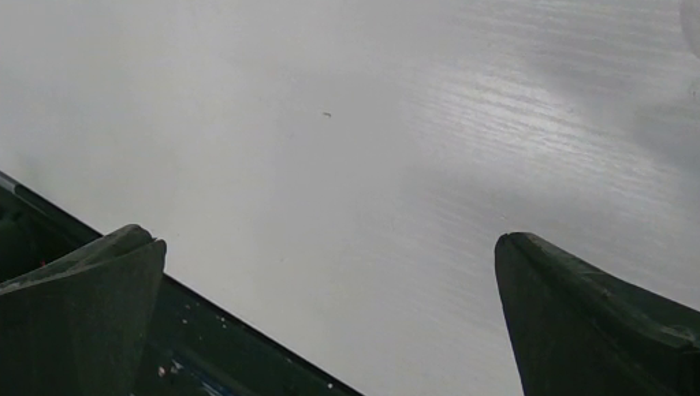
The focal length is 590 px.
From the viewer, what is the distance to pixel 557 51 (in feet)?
0.635

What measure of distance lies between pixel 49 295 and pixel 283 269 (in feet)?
0.742

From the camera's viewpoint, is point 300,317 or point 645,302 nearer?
point 645,302

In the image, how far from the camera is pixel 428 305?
0.863 ft

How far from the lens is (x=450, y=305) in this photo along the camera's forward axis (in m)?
0.256

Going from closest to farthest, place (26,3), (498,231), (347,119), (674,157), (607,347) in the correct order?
(607,347)
(674,157)
(498,231)
(347,119)
(26,3)

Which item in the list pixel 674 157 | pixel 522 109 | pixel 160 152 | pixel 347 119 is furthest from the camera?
pixel 160 152

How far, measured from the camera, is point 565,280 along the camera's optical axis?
111 mm

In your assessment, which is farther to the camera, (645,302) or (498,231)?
(498,231)

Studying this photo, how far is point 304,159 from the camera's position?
283mm

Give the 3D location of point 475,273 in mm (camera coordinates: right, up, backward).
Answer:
(51, -30, -242)

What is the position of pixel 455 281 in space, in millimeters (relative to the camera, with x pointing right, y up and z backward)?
(44, -35, -250)

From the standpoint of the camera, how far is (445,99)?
0.226 metres

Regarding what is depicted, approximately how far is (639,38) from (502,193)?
7.2cm

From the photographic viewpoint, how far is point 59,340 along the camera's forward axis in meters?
0.095

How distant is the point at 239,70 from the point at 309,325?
140 mm

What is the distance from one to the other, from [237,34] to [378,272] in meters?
0.134

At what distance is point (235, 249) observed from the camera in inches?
13.42

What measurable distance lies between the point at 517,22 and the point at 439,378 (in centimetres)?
16.1

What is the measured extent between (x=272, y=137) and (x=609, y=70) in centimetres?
16.1

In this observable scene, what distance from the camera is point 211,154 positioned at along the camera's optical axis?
32.9cm

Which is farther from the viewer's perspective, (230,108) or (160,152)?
(160,152)

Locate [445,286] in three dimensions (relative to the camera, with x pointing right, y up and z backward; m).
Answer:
(0.040, -0.037, -0.255)
